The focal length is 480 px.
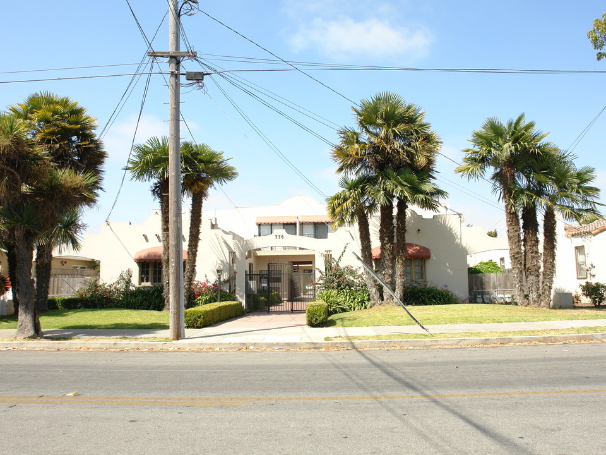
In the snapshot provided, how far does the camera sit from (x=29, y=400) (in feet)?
22.2

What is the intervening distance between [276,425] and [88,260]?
3375 centimetres

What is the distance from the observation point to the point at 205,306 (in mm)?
16926

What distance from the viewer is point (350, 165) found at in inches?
760

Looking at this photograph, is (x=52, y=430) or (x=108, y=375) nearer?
(x=52, y=430)

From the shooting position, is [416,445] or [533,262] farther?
[533,262]

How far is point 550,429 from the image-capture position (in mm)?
5081

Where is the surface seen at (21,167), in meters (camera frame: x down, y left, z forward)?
(-1.57, 7.33, 12.70)

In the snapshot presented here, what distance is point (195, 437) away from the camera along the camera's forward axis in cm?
508

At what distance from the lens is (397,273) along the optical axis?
1925 centimetres

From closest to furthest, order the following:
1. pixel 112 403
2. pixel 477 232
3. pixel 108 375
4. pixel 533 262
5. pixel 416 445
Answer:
pixel 416 445
pixel 112 403
pixel 108 375
pixel 533 262
pixel 477 232

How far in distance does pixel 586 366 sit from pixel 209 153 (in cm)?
1549

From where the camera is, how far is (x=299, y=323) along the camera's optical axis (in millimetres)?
16818

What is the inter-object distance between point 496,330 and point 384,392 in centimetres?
775

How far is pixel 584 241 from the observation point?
2190cm

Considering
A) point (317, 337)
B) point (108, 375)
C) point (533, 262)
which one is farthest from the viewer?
point (533, 262)

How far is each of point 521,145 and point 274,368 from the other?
14.4 meters

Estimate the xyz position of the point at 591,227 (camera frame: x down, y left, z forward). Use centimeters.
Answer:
(-2, -1334, 2205)

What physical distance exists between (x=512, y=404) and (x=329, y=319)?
448 inches

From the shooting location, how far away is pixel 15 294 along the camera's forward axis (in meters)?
17.9

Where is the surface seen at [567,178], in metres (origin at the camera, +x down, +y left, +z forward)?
(-1.89, -10.22, 18.44)

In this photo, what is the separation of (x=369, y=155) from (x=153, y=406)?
14463mm
